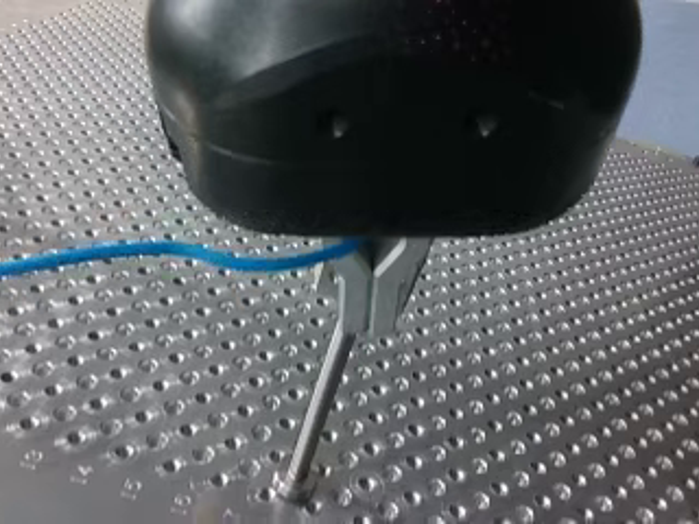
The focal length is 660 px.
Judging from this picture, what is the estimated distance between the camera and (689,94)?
1.013m

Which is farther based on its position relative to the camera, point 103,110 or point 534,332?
point 103,110

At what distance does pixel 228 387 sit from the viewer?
0.309m

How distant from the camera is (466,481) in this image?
0.299 metres

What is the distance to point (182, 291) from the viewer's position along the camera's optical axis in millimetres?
357

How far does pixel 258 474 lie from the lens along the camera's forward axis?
0.271 m

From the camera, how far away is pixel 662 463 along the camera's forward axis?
34.9cm

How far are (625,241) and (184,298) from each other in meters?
0.388

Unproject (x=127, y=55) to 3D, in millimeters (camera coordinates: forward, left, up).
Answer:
(633, 213, 198)

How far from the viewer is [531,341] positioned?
40.7 centimetres

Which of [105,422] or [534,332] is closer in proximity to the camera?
[105,422]

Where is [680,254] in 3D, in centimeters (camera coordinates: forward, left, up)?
(57.8, -27.9, 0.6)

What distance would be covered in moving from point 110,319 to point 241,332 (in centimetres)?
6.5

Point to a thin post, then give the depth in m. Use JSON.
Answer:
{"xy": [322, 422], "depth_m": 0.250}

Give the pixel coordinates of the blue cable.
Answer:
(68, 260)

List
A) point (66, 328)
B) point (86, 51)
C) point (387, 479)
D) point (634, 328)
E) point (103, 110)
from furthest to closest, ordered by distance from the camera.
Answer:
point (86, 51) > point (103, 110) > point (634, 328) > point (66, 328) > point (387, 479)

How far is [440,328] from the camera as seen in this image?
0.396m

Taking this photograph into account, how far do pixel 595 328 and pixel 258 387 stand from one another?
23.6cm

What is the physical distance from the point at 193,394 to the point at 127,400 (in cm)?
2.9
